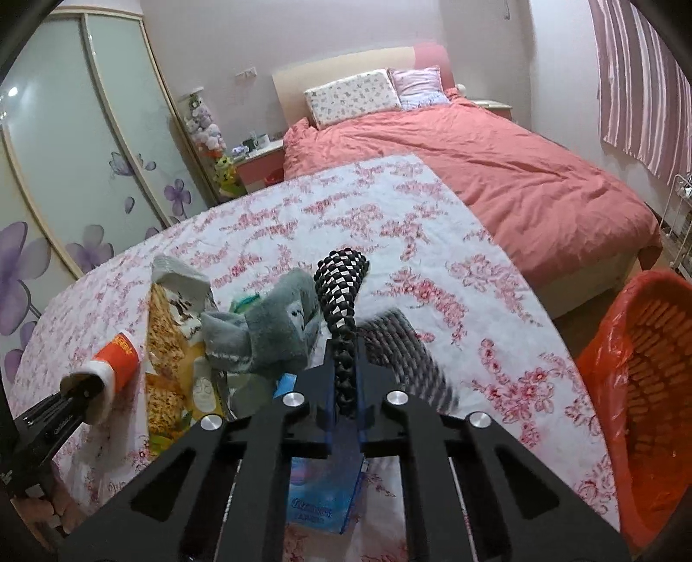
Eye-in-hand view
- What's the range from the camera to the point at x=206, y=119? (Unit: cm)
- 158.0 centimeters
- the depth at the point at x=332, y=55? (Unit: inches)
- 61.0 inches
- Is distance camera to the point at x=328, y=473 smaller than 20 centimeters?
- Yes
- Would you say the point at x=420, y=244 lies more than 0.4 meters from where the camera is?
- No
